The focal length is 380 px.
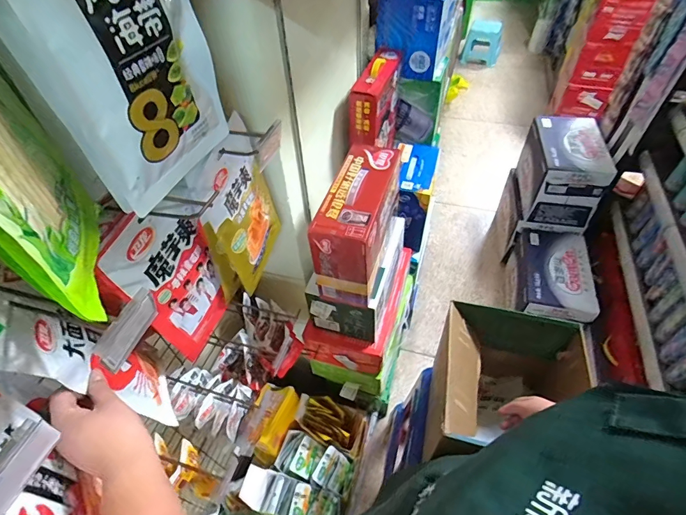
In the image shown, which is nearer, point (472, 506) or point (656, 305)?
point (472, 506)

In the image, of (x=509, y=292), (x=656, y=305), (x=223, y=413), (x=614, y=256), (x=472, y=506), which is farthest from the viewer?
(x=509, y=292)

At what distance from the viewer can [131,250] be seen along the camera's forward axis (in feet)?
1.423

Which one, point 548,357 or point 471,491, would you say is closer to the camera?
point 471,491

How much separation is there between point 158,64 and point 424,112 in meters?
0.956

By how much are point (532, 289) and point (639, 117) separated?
74.7 cm

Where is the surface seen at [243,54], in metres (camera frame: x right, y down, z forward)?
(-0.148, -0.302, 0.569)

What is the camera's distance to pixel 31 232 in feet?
0.832

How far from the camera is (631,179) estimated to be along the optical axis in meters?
1.871

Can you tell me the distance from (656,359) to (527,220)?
2.365ft

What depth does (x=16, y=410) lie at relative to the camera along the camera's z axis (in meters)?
0.346

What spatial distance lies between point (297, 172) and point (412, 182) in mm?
404

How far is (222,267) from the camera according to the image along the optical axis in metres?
0.578

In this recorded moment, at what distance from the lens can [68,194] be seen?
334 millimetres

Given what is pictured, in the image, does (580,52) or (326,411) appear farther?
(580,52)

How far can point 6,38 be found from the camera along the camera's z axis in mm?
269

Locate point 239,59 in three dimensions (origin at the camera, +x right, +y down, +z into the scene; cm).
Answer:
(-15.5, -29.7, 57.3)

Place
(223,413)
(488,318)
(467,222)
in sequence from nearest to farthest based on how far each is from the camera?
1. (223,413)
2. (488,318)
3. (467,222)

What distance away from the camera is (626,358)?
4.090ft

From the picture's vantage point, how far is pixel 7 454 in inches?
9.33

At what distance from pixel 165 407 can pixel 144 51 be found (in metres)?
0.435

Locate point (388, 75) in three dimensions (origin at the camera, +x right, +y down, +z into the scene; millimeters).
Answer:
(115, -462, 973)

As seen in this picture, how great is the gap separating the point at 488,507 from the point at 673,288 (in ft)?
3.913
